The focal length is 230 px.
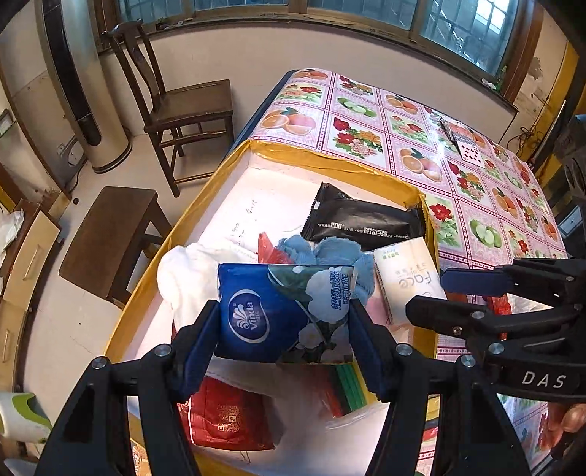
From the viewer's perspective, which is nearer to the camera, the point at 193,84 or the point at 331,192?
the point at 331,192

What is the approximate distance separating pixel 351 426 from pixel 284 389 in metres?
0.081

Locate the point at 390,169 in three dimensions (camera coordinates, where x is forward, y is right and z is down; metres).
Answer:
(0.337, 0.154, -0.108)

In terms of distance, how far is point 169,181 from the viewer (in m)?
1.112

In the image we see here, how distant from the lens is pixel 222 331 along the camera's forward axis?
10.5cm

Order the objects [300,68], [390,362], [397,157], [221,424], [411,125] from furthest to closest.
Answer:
[300,68], [411,125], [397,157], [221,424], [390,362]

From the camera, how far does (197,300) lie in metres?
0.139

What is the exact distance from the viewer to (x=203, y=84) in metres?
1.039

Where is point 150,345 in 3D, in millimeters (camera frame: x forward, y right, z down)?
(157, -120, 91)

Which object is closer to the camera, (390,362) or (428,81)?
(390,362)

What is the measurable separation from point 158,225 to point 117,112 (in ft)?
4.739

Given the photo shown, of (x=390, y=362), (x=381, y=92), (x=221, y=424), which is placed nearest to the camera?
(x=390, y=362)

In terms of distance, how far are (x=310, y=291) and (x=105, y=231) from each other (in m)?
0.707

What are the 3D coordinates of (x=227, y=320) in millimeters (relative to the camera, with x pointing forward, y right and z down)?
(106, -32, 40)

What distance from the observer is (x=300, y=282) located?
113 millimetres

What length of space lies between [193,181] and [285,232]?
1224 mm

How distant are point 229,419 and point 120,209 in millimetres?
706

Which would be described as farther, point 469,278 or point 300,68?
point 300,68

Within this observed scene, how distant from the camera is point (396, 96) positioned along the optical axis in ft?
1.637

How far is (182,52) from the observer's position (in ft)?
3.120

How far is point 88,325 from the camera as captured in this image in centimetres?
76.8

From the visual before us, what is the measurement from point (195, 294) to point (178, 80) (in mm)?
1567

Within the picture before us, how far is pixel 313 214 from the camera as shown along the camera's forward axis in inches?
9.22
